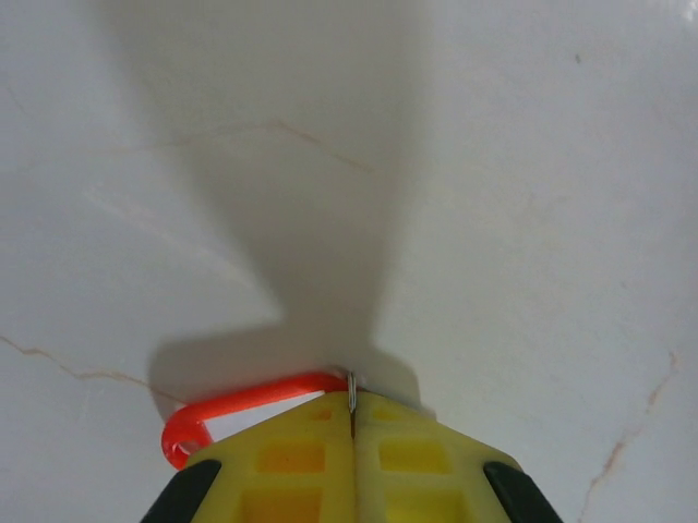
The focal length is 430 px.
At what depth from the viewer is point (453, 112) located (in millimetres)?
79

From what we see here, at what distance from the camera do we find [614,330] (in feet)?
0.293

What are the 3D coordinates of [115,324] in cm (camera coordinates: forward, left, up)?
(9.5, 5.1, -1.4)

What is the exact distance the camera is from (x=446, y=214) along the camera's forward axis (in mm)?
84

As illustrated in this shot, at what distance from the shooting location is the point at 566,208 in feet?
0.271

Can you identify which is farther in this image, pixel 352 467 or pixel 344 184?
pixel 344 184

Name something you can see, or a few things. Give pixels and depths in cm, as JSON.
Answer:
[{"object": "red key", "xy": [251, 398], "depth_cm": 9.7}]

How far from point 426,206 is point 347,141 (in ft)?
0.065

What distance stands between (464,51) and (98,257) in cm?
8.3

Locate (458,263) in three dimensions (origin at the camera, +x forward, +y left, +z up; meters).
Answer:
(0.087, -0.023, 0.000)

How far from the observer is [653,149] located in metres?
0.079

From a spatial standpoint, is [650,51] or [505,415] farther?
[505,415]

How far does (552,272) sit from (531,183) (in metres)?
0.019

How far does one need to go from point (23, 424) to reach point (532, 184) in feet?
0.423

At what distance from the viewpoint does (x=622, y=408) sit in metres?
0.094

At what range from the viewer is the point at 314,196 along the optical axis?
0.277 feet

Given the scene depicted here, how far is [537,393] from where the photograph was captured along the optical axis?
9.4 cm

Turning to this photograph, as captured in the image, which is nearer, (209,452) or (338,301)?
(209,452)
